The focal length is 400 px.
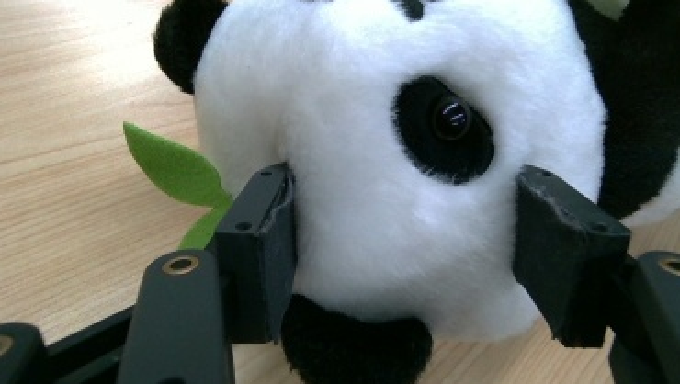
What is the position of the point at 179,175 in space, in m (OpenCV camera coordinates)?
(-0.056, -0.006, 0.143)

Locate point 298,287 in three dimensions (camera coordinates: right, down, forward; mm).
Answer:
(-10, 24, 100)

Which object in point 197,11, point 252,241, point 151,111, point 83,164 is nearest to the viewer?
point 252,241

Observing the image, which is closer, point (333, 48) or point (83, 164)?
point (333, 48)

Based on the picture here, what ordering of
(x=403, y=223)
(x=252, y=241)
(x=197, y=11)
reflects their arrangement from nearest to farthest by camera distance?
(x=252, y=241) → (x=403, y=223) → (x=197, y=11)

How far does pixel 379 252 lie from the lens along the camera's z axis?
0.311 feet

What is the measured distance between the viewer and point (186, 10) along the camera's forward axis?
136 millimetres

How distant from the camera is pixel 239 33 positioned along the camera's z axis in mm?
122

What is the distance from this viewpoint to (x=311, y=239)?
0.313 ft

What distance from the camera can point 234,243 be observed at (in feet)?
0.232

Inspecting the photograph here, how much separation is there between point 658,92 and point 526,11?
41mm

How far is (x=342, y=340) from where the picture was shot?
10.2cm

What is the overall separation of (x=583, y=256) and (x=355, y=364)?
6.0 centimetres

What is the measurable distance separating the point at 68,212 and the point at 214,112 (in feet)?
0.229

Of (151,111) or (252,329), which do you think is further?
(151,111)

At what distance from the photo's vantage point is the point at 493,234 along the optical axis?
8.5 centimetres

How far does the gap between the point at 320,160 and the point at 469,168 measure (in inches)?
1.30

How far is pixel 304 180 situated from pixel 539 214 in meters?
0.051

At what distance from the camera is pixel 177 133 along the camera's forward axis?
0.182 metres

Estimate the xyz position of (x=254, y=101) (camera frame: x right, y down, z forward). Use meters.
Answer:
(-0.025, -0.026, 0.118)

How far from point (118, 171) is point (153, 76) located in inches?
2.32

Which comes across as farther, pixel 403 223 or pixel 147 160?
pixel 147 160

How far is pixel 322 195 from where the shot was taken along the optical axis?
0.093 m
